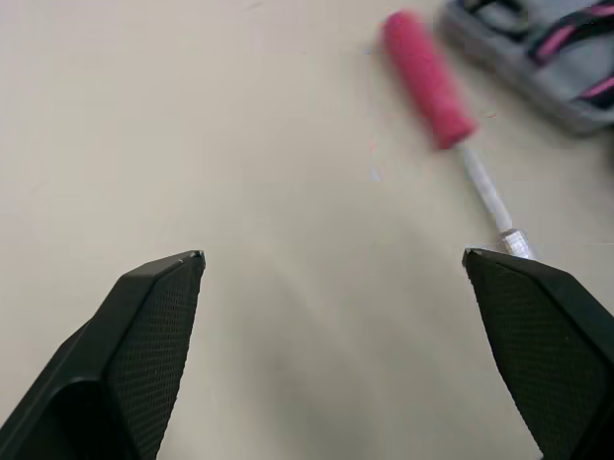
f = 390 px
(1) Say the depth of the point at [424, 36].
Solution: 8.2 inches
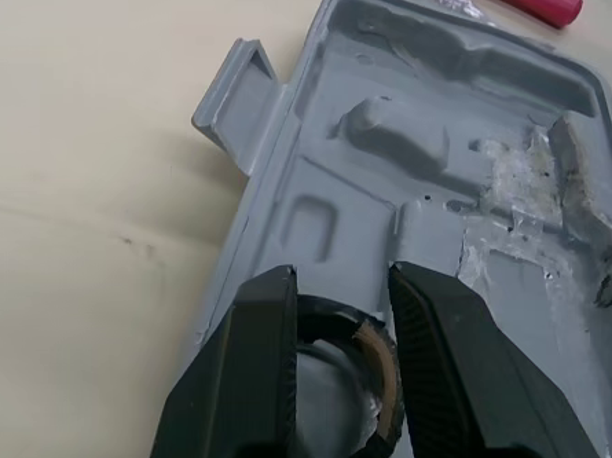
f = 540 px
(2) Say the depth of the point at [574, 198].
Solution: 6.9 inches
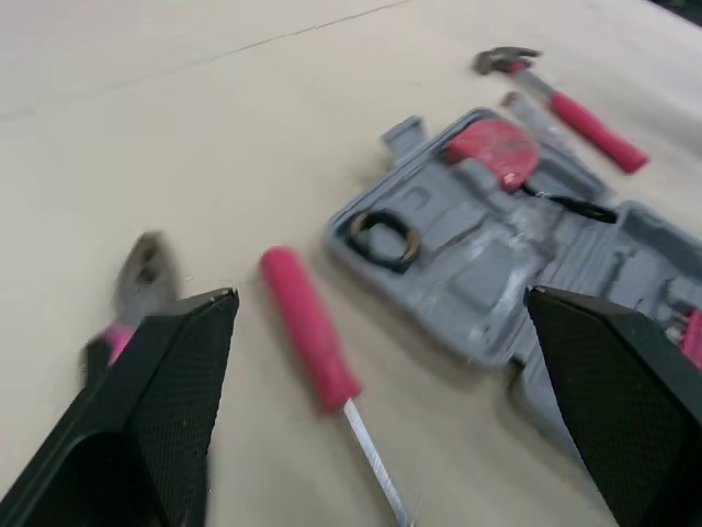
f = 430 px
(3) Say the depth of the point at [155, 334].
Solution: 2.7 inches
